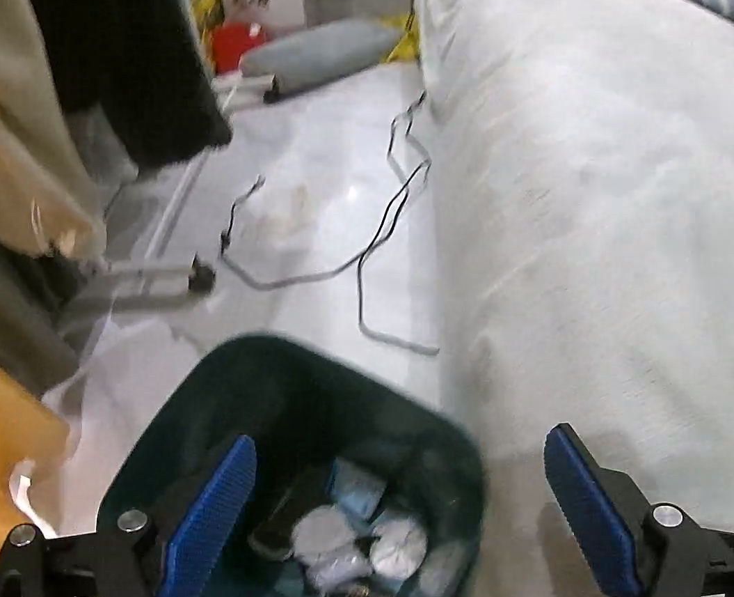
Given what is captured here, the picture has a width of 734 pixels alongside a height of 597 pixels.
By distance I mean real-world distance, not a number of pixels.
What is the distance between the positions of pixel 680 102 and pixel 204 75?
43.1 cm

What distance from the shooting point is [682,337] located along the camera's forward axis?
0.12 metres

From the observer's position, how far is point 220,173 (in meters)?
0.90

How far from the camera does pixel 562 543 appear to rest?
12.1 cm

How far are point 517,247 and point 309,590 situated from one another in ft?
1.41

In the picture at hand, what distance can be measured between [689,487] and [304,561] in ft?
1.42

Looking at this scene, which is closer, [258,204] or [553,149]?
[553,149]

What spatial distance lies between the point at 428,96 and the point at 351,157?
0.769ft

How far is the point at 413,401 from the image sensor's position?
25.4cm

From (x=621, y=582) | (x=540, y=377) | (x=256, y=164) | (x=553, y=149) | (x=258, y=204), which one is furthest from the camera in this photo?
(x=256, y=164)

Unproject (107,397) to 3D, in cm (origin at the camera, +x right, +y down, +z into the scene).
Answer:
(-42.6, 15.5, 59.1)

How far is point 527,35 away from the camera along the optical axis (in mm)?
305

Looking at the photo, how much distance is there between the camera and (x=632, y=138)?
0.18m

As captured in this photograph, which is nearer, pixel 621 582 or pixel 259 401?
pixel 621 582

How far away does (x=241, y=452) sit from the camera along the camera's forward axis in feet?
0.34

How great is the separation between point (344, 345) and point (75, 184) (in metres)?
0.42

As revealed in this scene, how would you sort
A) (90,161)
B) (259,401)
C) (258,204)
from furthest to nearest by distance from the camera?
1. (258,204)
2. (90,161)
3. (259,401)

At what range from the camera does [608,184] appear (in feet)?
0.57

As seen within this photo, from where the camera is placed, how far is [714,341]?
0.11 meters

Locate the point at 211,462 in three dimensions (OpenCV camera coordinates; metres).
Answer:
(-0.038, 0.039, 0.094)

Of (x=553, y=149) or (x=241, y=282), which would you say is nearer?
(x=553, y=149)

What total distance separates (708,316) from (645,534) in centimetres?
9.6

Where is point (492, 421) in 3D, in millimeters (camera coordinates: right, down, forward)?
(61, 60, 198)
